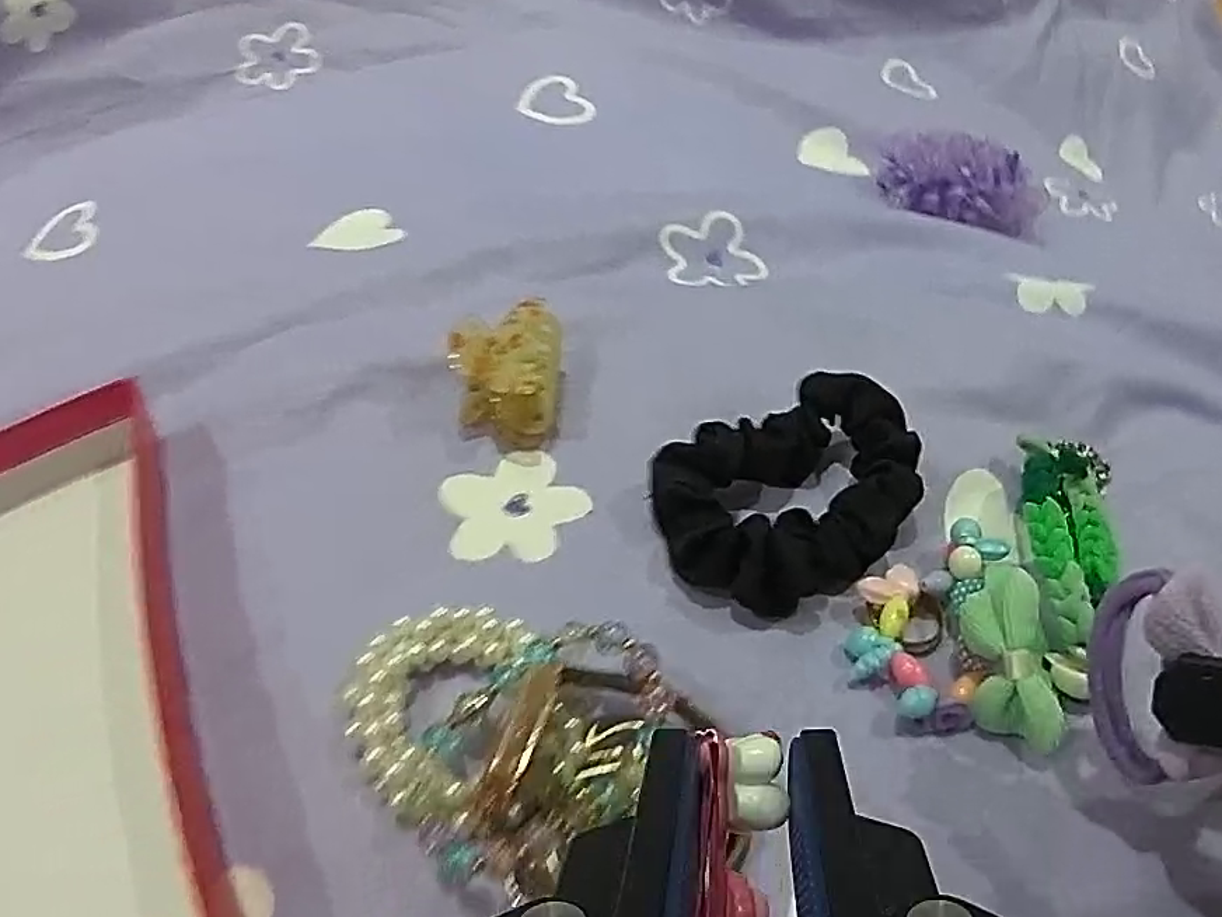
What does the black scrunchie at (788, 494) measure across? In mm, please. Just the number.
55
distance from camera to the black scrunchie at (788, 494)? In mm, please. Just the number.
259
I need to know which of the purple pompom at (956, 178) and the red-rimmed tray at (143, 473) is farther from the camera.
purple pompom
